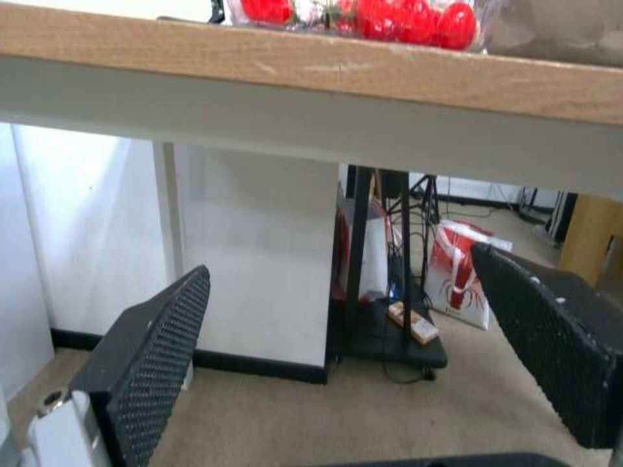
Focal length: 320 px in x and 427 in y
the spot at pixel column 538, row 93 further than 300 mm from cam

Nope.

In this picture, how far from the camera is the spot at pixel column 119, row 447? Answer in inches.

Somewhere near 2.6 in.

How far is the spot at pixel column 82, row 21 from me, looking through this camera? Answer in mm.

Around 168 mm.

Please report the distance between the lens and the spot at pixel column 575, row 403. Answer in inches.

2.9 in.

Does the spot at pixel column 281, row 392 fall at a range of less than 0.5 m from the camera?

Nope.

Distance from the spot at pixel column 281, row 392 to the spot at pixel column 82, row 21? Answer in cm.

93.5 cm or so.

